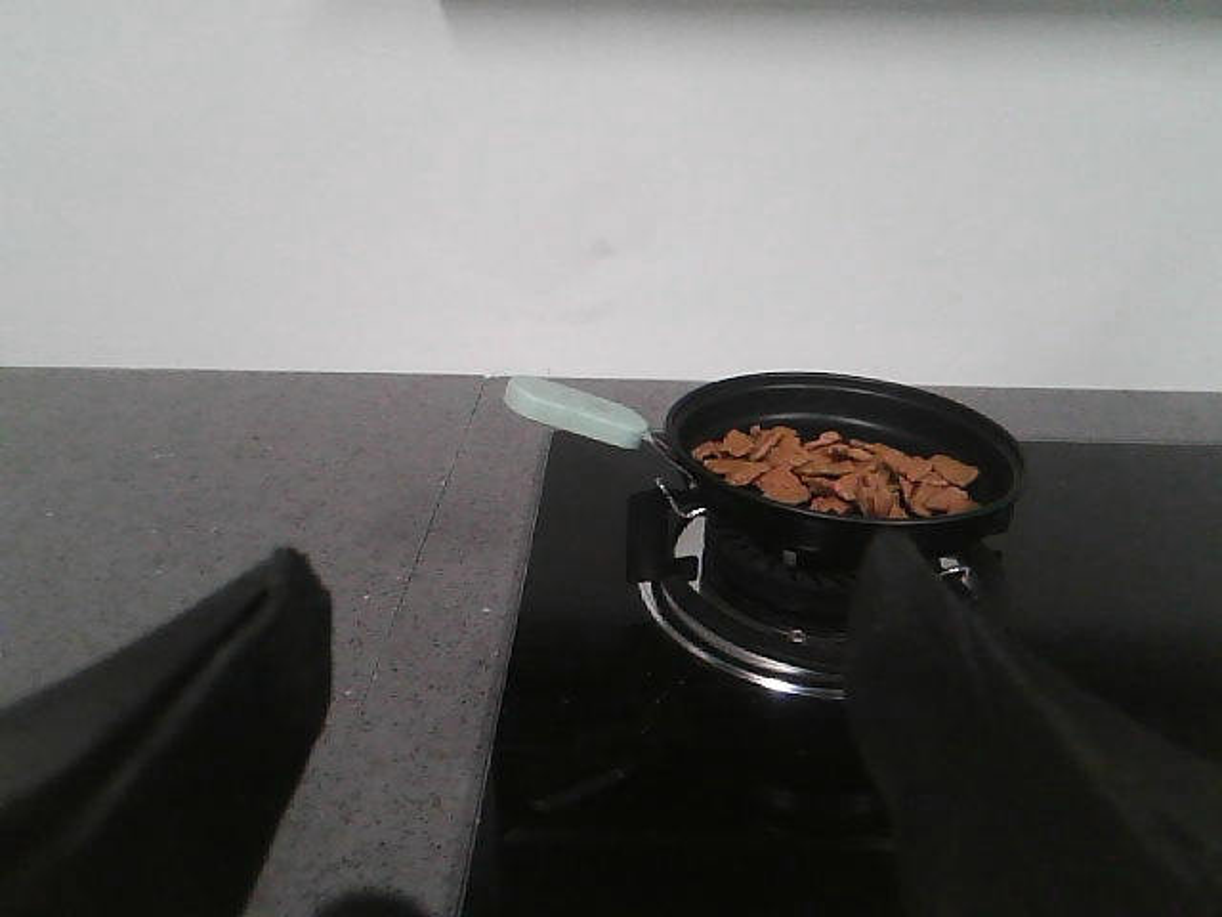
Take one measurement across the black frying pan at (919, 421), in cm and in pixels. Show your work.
Real size ≈ 18.6 cm
Opposite edges: (589, 436), (1019, 490)
Size in the image = √((1019 − 589)² + (490 − 436)²) = 433 px
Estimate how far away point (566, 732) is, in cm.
38.7
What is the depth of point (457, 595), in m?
0.477
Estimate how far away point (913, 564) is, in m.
0.105
